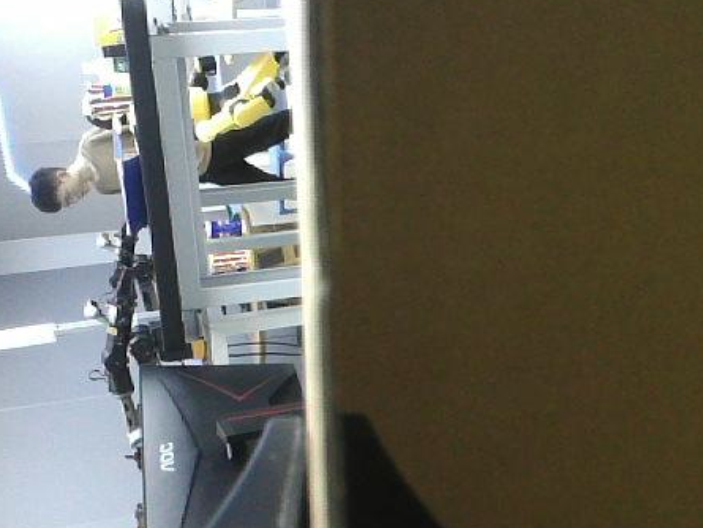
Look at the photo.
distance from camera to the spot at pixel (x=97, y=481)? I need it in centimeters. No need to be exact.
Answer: 326 centimeters
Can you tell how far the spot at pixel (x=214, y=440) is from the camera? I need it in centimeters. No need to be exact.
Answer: 159 centimeters
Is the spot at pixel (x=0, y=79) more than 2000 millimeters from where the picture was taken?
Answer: yes
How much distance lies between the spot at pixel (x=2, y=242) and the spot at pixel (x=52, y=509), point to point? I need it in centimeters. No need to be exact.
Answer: 248 centimeters
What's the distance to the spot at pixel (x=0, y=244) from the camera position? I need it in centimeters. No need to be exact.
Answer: 501 centimeters
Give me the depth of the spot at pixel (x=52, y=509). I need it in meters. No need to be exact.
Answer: 3.11 meters
